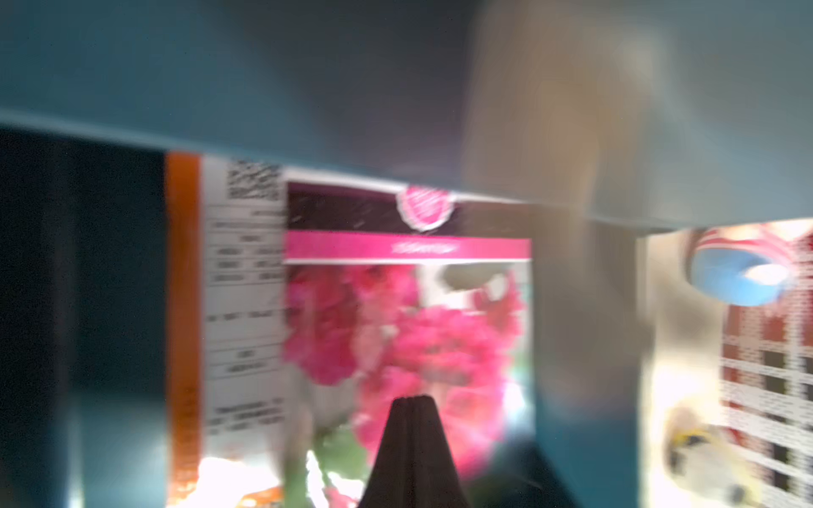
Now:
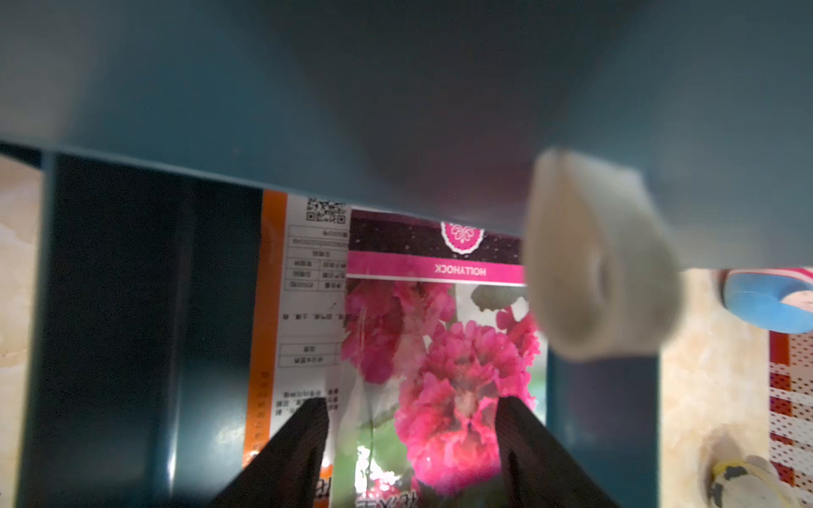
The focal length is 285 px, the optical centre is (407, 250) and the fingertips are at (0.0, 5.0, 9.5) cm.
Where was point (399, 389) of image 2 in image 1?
[356, 388]
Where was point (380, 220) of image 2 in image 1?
[323, 194]
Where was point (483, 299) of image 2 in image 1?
[453, 279]
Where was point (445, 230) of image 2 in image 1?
[404, 203]
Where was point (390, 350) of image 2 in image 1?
[344, 345]
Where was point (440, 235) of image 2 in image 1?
[398, 210]
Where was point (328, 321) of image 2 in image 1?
[268, 319]
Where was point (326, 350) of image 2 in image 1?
[268, 353]
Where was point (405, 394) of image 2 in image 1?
[364, 393]
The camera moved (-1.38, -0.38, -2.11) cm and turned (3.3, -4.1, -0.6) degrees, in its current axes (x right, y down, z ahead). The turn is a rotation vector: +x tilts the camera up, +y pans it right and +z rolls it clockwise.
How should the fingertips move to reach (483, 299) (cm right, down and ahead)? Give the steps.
Match in image 1: (453, 279)
Lens distortion: small
With the camera's turn undone = (453, 279) rotated by (-3.3, 4.1, 0.6) degrees = (474, 297)
Parallax in x = 474 - 483 = -9 px, too small to triangulate
Depth ≈ 15.2 cm
Right of the camera ≈ 4.1 cm
Down from the camera ≈ 2.4 cm
From the fingertips = (right, down, depth) - fingertips = (4.1, 2.4, 15.2) - (0.0, 5.0, 9.5) = (4.1, -2.6, 5.7) cm
Would the fingertips close on that exact spot? no
